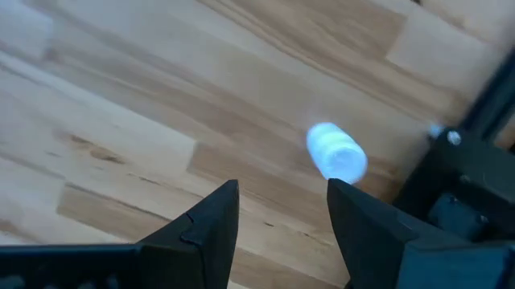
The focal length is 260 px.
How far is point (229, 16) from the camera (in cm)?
20.8
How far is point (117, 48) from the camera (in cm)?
21.5
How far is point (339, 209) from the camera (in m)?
0.093
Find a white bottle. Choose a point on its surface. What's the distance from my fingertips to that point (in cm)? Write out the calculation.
Where the fingertips would meet: at (287, 189), depth ≈ 10.9 cm
White bottle: at (339, 156), depth ≈ 17.7 cm
Ahead = object depth - fingertip depth = 17.7 - 10.9 = 6.8 cm
Right of the fingertips ≈ 4.2 cm
Down from the fingertips ≈ -1.1 cm
Total distance = √(ahead² + right² + down²) = √(6.8² + 4.2² + (-1.1)²) = 8.1 cm
